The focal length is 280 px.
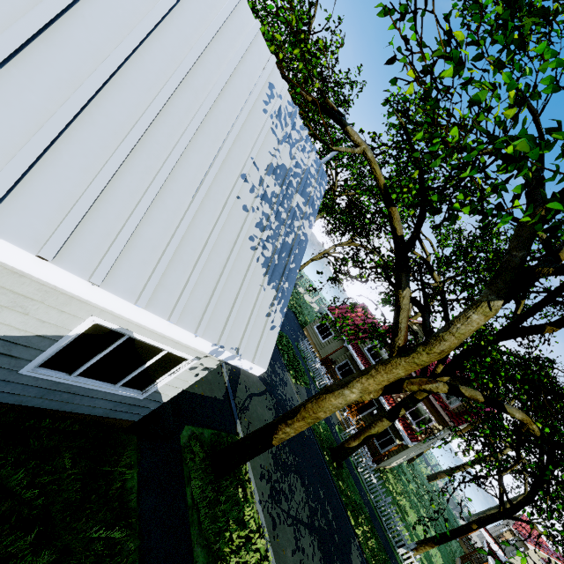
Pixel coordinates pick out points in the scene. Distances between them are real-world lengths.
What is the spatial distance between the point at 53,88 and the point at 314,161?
492cm

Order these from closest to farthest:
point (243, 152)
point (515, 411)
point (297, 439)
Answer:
point (243, 152), point (515, 411), point (297, 439)

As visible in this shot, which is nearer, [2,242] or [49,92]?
[2,242]

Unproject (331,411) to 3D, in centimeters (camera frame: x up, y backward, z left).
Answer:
(-291, -635, -112)

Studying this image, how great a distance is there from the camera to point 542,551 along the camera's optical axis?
29.2 meters

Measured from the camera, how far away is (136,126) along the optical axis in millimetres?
2988

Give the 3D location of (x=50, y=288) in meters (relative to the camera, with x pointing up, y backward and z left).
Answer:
(-0.07, -3.16, 2.59)

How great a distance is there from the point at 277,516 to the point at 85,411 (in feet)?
22.4

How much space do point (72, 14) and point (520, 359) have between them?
14.3m

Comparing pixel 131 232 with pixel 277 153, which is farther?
pixel 277 153

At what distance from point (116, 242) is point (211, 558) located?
6.75 meters

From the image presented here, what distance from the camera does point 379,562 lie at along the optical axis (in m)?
12.2

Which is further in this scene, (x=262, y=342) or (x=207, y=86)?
(x=262, y=342)

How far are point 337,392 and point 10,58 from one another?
6743mm

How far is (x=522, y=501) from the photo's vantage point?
14461 mm

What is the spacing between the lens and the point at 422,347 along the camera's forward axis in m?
6.00

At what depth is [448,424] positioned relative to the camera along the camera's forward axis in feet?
62.1

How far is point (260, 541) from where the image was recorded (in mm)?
7355

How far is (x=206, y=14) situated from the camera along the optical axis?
12.3 ft

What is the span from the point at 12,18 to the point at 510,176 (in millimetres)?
4565

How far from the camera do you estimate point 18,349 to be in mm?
3543

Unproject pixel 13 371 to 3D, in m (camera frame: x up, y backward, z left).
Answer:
(-1.19, -3.76, 3.58)

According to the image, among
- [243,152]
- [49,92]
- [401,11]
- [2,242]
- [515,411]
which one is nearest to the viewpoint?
[2,242]
